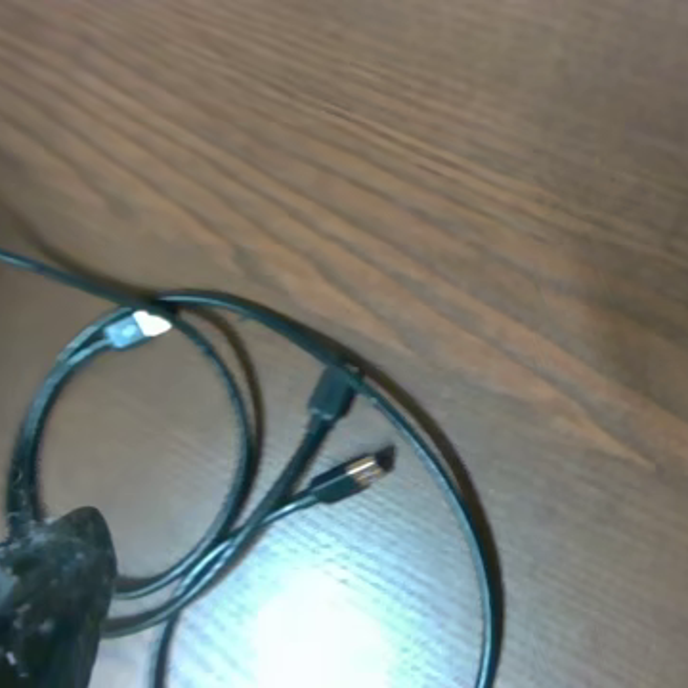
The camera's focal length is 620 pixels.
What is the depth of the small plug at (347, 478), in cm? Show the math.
Physical size ≈ 3.8 cm
Edge pixels: (312, 494), (393, 459)
Size in pixels = √((393 - 312)² + (494 - 459)²) = 88 px
Distance = focal length · physical size / size in pixels = 620 · 3.8 / 88 = 26.8 cm
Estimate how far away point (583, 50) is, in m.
0.28
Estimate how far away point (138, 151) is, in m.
0.32
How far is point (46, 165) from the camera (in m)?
0.33
